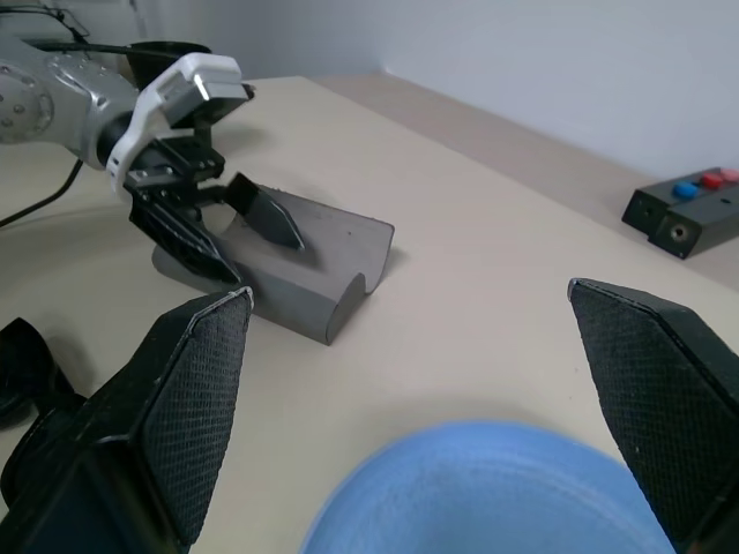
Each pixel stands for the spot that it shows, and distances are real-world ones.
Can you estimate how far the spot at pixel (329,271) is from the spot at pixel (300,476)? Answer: Around 15.5cm
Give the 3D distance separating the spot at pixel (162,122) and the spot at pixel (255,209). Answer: Around 8.6cm
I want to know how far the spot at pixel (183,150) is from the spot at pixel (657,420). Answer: Around 30.2cm
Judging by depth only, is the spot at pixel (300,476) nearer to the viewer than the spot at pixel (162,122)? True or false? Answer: True
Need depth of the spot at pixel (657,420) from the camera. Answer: Around 7.1cm
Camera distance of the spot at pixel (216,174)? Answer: Around 32.1cm
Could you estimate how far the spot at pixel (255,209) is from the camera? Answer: Around 34.0cm
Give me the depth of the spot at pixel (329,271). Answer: Around 34.7cm
